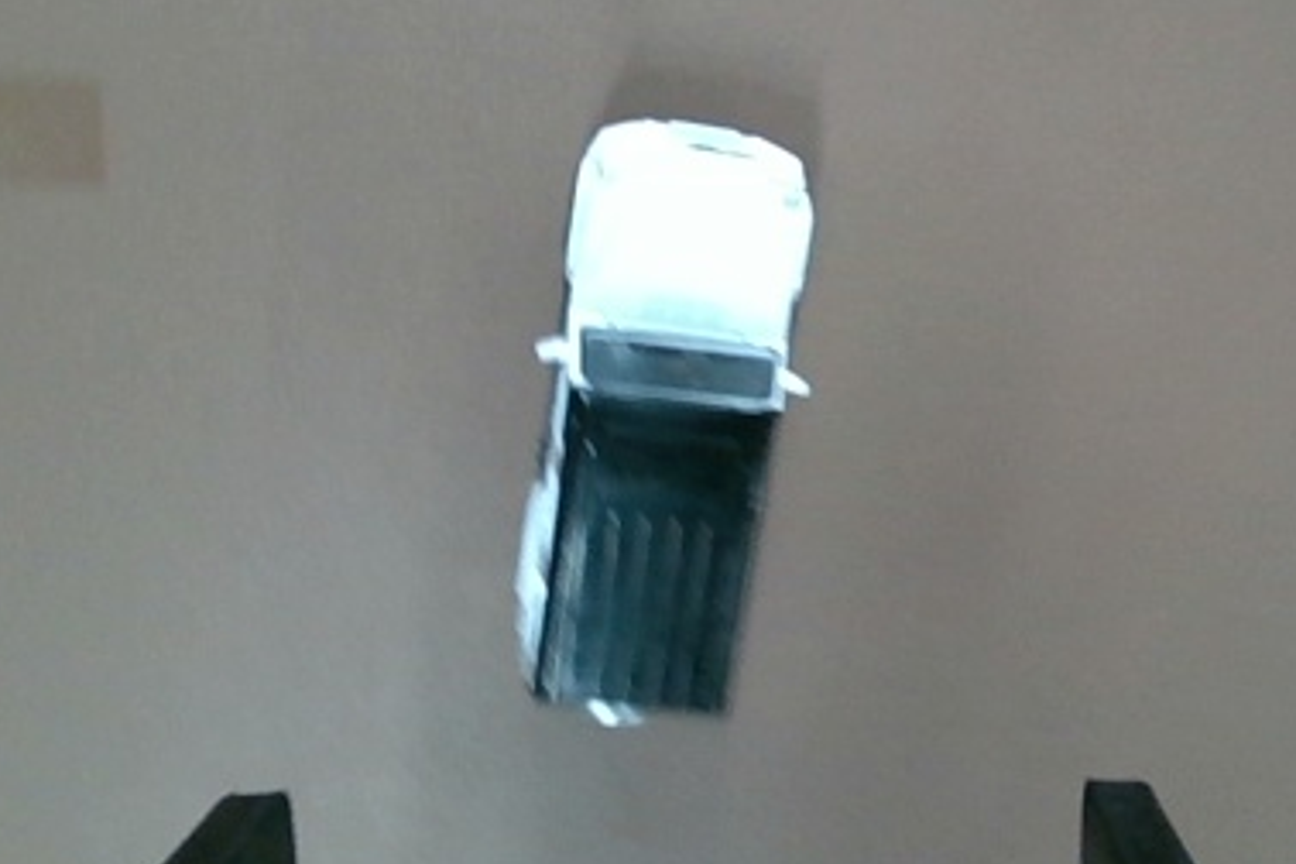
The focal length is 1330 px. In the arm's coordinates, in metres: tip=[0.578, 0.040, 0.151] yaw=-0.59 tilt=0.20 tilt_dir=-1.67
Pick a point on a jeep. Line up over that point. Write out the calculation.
Jeep: pixel (663, 471)
Spot straight below the gripper: (674, 472)
Offset right in the picture ~ -0.003 m
Offset up in the picture ~ 0.001 m
Picture right, in the arm's axes = (cos(yaw), sin(yaw)) = (cos(-0.59), sin(-0.59)) = (0.831, -0.556)
Picture up, in the arm's axes = (-sin(yaw), cos(yaw)) = (0.556, 0.831)
Move = offset right * picture right + offset up * picture up = -0.003 * (0.831, -0.556) + 0.001 * (0.556, 0.831) = (-0.002, 0.002) m
Goal = tip + move = (0.578, 0.040) + (-0.002, 0.002) = (0.576, 0.042) m
Length of the move = sqrt((-0.002)**2 + 0.002**2) = 0.003 m
Lined up before the move (within 0.02 m)? 0.003 < 0.02, so yes
